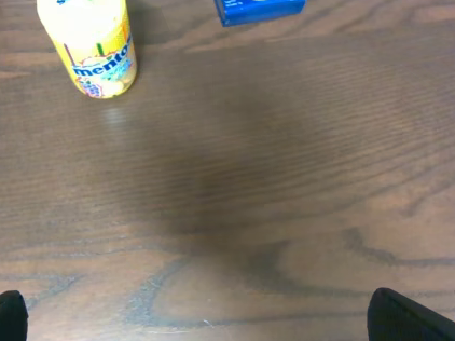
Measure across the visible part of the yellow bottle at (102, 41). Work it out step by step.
True span ≈ 5.3 cm
Edge pixels: (56, 50), (131, 37)
Span in pixels = √((131 − 56)² + (50 − 37)²) = 76 px
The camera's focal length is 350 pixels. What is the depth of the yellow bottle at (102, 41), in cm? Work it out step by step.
Depth = focal length × true span ÷ span in pixels = 350 × 5.3 ÷ 76 = 24.4 cm
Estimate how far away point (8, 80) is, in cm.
30.2
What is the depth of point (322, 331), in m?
0.251
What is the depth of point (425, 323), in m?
0.072
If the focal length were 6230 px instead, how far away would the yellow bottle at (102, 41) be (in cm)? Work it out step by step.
Depth = focal length × true span ÷ span in pixels = 6230 × 5.3 ÷ 76 = 434.5 cm
